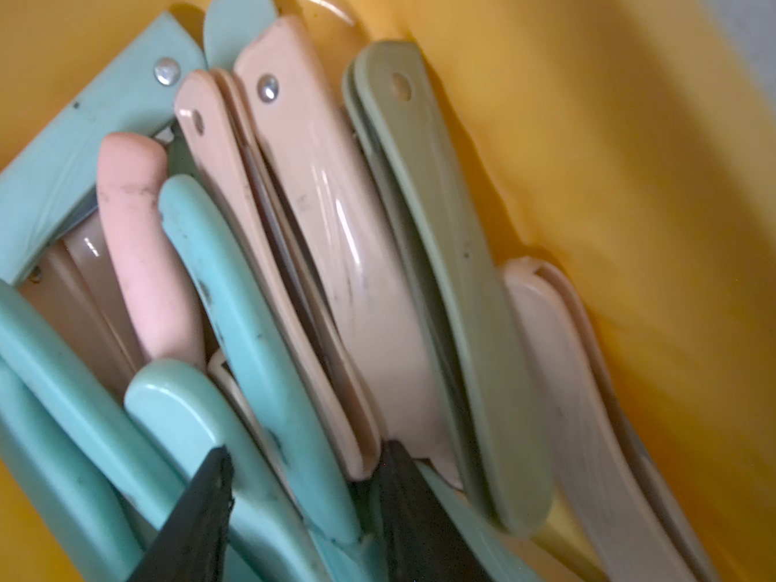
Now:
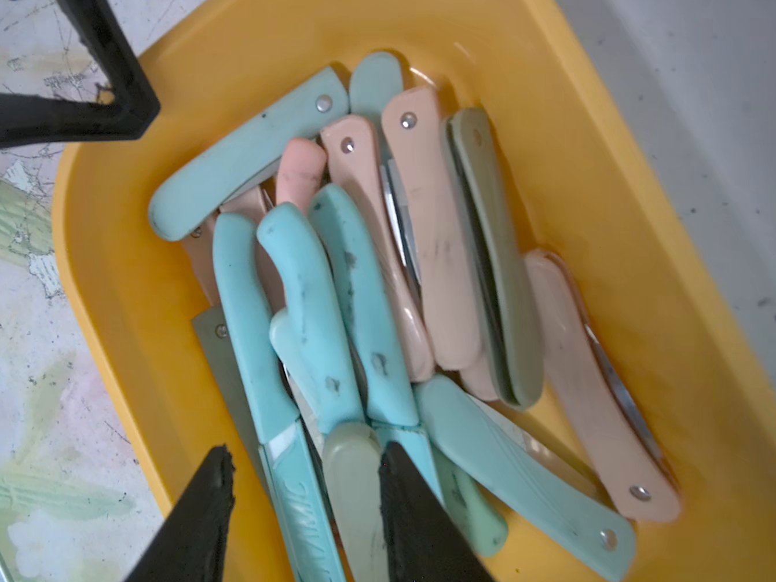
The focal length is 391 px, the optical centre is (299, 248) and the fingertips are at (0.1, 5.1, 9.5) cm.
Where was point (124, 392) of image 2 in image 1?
out of view
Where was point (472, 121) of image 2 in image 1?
[389, 61]
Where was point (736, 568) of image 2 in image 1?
out of view
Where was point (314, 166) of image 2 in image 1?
[143, 172]
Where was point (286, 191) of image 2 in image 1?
[108, 217]
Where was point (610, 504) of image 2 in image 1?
out of view
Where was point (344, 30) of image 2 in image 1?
out of view
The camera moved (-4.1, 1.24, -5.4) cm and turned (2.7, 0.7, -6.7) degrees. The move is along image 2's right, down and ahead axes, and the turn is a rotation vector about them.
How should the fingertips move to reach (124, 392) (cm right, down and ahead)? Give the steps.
Same point in image 1: out of view, so can't triangulate
Depth by eye ≈ 13.1 cm
Right of the camera ≈ -5.9 cm
Down from the camera ≈ 4.5 cm
From the fingertips = (right, down, depth) - fingertips = (-5.9, 4.5, 13.1) - (0.1, 5.1, 9.5) = (-6.0, -0.6, 3.6) cm
Between the fingers? no
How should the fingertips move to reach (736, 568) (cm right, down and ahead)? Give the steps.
Same point in image 1: out of view, so can't triangulate
Depth by eye ≈ 11.7 cm
Right of the camera ≈ 13.2 cm
Down from the camera ≈ 9.0 cm
From the fingertips = (right, down, depth) - fingertips = (13.2, 9.0, 11.7) - (0.1, 5.1, 9.5) = (13.1, 3.9, 2.2) cm
Between the fingers? no
